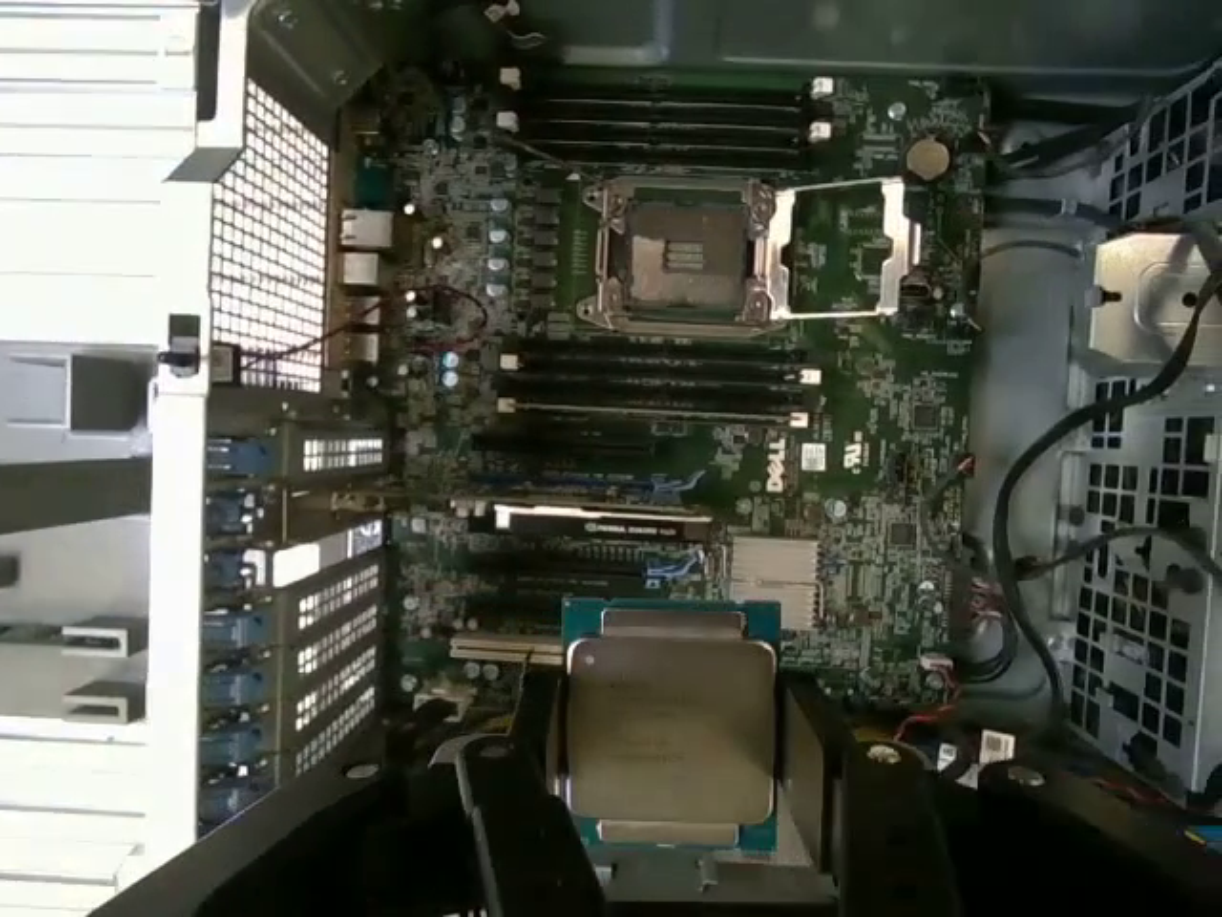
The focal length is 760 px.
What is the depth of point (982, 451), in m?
0.385
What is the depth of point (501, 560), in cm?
38.2
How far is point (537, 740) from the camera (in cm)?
12.2
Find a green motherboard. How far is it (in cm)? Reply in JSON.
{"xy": [676, 362], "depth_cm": 37.2}
